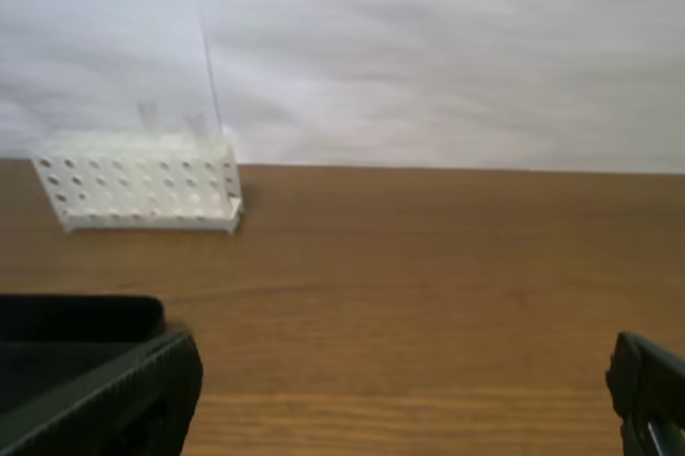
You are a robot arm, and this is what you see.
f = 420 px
gripper lateral delta to the rack at (140, 183): left: 11.4 inches
the rack at (140, 183) forward separation from fingertips along the tool axis: 11.6 inches
